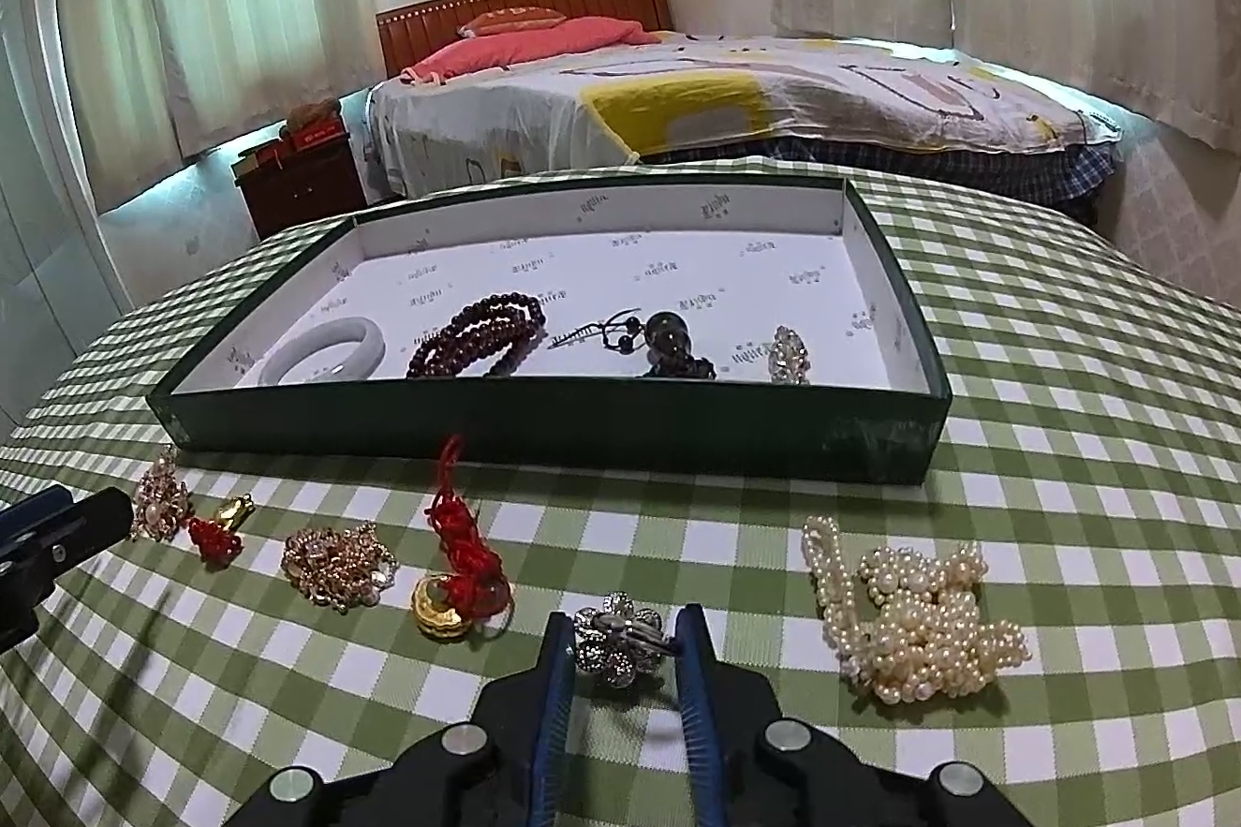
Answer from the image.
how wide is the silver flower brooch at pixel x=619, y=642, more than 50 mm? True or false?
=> False
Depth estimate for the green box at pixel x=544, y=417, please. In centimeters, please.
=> Around 16.9 cm
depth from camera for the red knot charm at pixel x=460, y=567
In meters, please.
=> Around 0.150 m
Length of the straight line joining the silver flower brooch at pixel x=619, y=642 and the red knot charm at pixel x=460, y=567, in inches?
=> Around 2.1 in
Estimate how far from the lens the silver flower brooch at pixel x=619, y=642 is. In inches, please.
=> Around 4.8 in
